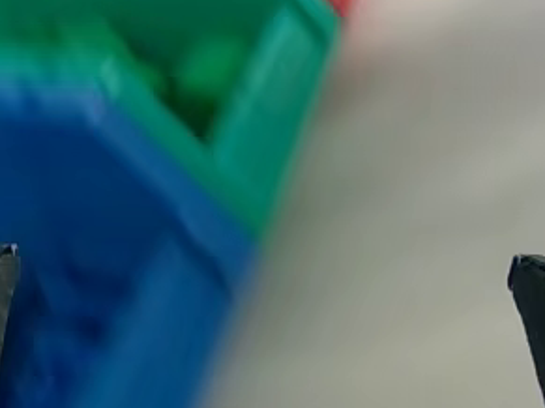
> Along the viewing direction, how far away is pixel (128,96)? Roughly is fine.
approx. 7 inches
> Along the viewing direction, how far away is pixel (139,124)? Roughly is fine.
approx. 8 inches
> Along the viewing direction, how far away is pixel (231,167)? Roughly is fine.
approx. 9 inches
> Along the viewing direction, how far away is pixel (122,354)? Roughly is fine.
approx. 7 inches
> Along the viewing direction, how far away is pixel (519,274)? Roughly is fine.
approx. 4 inches
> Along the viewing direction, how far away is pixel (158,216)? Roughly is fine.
approx. 8 inches
